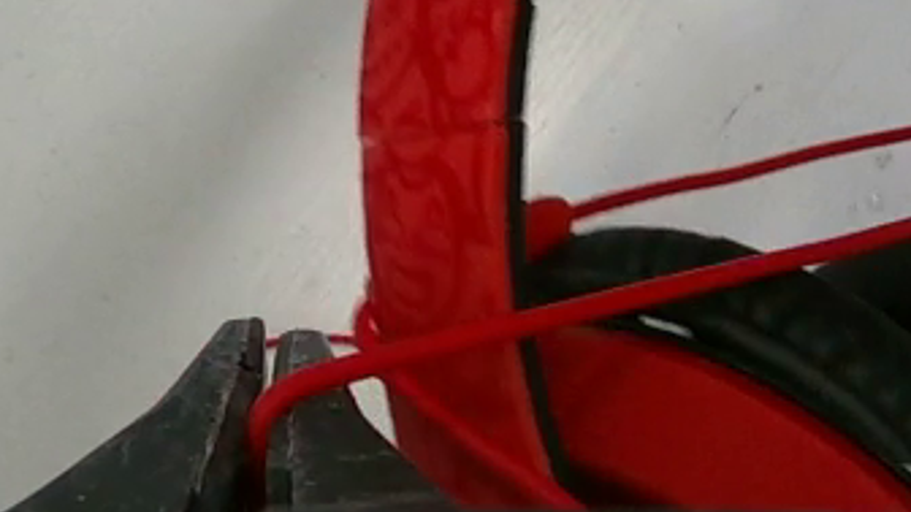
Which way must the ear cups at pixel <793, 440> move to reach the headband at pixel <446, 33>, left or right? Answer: left
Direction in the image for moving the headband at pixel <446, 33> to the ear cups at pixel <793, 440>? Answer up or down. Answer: down
